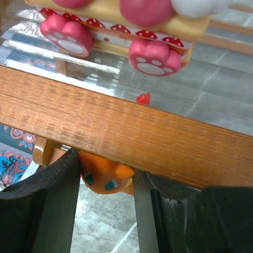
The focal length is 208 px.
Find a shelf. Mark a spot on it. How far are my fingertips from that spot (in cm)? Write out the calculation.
Where the fingertips would meet: at (106, 151), depth ≈ 14.9 cm
Shelf: at (73, 116), depth ≈ 6.8 cm
Forward = object depth - fingertip depth = 6.8 - 14.9 = -8.1 cm
Right of the fingertips ≈ -0.8 cm
Down from the fingertips ≈ -2.1 cm
Total distance = sqrt(forward^2 + right^2 + down^2) = sqrt((-8.1)^2 + (-0.8)^2 + (-2.1)^2) = 8.4 cm
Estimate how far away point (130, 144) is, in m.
0.065
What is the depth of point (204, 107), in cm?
21.5
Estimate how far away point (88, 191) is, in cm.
22.4
